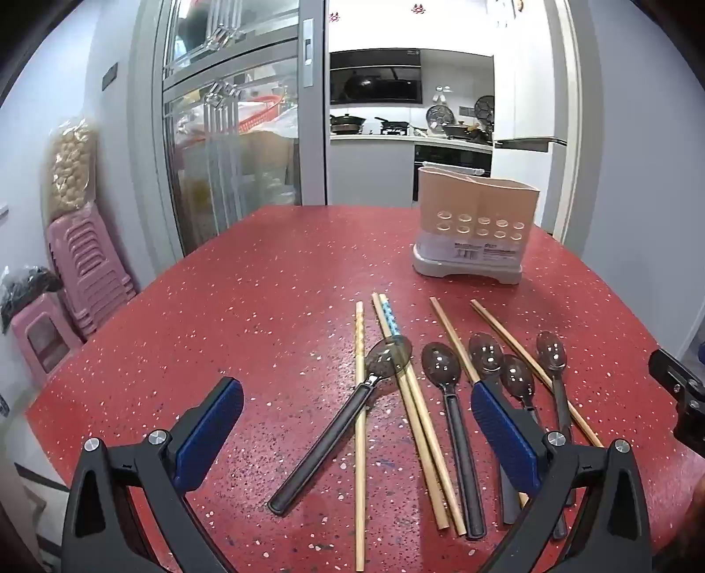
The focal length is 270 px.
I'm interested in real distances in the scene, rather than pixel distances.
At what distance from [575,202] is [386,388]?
613mm

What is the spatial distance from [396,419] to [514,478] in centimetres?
11.4

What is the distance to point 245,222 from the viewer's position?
0.582 m

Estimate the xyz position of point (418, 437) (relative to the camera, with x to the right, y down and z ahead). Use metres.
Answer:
(0.040, 0.085, 0.152)

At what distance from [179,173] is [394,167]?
5.004 feet

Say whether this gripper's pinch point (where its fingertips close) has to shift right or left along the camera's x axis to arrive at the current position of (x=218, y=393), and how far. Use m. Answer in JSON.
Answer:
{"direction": "left", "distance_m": 0.051}

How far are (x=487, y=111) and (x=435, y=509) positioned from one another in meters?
2.647

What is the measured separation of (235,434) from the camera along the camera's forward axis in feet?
0.511

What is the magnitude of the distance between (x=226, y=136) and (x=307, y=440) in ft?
2.891

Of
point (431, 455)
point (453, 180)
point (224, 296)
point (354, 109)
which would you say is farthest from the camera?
point (354, 109)

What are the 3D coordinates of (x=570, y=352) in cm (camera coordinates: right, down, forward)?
(21.7, 5.2, 20.8)

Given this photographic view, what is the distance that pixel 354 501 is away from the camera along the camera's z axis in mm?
121

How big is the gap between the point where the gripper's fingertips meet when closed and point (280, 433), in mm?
77

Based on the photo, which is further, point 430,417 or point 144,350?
point 144,350

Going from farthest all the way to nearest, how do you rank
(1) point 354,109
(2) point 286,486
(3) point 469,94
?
(1) point 354,109
(3) point 469,94
(2) point 286,486

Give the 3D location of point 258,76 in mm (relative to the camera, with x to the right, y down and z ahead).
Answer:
(-280, -646, 546)

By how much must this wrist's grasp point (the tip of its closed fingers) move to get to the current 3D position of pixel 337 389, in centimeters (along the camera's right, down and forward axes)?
(-1.3, 3.0, 6.2)

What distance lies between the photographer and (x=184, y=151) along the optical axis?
2.435 feet

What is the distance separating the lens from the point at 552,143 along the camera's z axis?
1.640ft

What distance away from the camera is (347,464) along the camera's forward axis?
14.2cm

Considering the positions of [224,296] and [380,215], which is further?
[380,215]

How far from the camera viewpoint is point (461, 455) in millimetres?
139

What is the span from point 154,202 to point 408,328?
1.104m

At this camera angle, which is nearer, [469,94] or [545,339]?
[545,339]

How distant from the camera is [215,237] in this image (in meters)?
0.500

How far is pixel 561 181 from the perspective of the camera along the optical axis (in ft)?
1.757

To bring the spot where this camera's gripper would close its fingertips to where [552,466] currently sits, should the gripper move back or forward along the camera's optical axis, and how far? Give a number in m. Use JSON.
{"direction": "back", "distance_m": 0.082}
